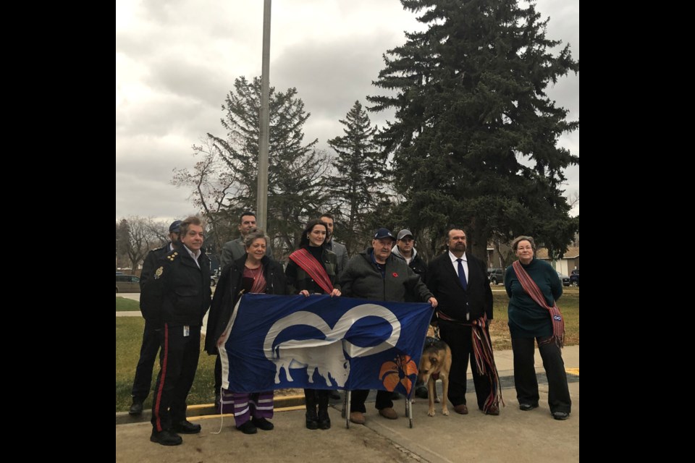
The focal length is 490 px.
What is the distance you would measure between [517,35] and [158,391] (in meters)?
25.6

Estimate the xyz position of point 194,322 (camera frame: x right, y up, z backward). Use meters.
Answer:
(-1.41, -0.84, -4.49)

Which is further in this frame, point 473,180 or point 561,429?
point 473,180

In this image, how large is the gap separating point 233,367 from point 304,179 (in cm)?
3488

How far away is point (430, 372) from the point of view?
5477mm

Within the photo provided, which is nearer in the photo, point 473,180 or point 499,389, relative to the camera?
point 499,389

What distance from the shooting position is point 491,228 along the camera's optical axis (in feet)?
78.4

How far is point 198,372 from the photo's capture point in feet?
23.8

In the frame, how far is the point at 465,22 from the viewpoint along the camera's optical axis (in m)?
25.0

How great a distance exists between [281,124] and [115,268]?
129 feet

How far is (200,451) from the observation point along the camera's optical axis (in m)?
4.23

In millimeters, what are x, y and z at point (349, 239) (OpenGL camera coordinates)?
(146, -613, -39312)

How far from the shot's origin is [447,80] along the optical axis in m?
25.1

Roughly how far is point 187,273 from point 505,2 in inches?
989

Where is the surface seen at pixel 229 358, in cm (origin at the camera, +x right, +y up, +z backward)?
(-118, -126, -485)

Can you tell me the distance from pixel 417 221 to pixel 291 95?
22.1 meters

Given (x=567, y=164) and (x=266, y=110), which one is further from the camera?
(x=567, y=164)

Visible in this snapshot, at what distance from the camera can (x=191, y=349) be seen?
4559mm

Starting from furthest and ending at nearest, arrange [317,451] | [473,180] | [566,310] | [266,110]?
[473,180] > [566,310] > [266,110] > [317,451]

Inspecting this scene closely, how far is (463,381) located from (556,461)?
1.58 meters

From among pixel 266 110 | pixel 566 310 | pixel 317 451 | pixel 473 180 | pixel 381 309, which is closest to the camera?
pixel 317 451

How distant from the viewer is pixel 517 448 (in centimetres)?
453

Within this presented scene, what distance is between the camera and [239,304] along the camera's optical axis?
15.9 feet
